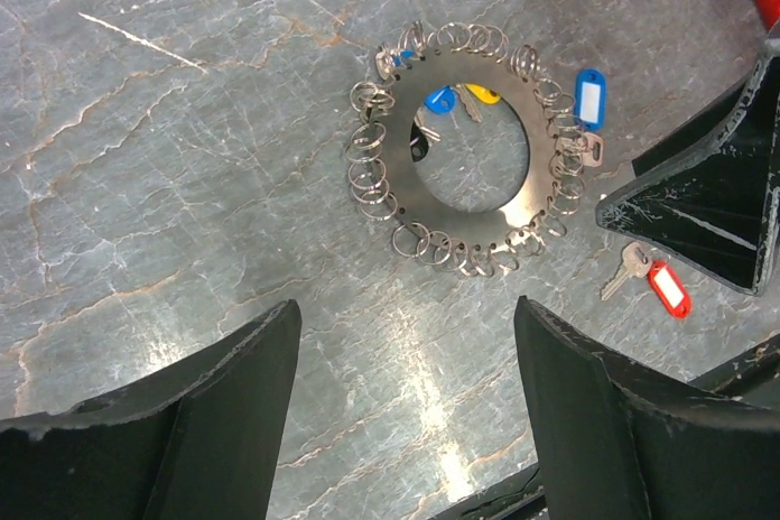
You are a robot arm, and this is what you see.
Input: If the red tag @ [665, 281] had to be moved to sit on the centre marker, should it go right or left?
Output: left
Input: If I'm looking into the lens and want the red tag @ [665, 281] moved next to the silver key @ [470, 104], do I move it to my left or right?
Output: right
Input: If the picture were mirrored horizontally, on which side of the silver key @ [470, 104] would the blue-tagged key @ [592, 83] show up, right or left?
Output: left
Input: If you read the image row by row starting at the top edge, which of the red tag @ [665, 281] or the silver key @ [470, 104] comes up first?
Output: the silver key
